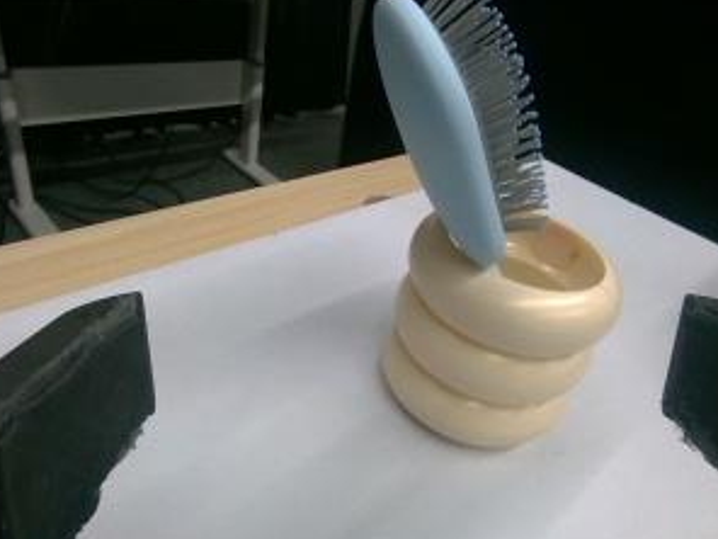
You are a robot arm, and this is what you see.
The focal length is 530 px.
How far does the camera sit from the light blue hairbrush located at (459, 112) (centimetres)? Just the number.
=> 16.6
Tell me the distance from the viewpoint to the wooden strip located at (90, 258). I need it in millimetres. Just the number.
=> 368
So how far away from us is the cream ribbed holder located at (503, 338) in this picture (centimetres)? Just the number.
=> 22.4
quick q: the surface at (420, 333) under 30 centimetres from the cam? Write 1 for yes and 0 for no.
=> 1
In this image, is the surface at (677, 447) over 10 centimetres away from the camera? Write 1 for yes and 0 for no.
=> 1
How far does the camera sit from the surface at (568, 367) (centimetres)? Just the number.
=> 24.2
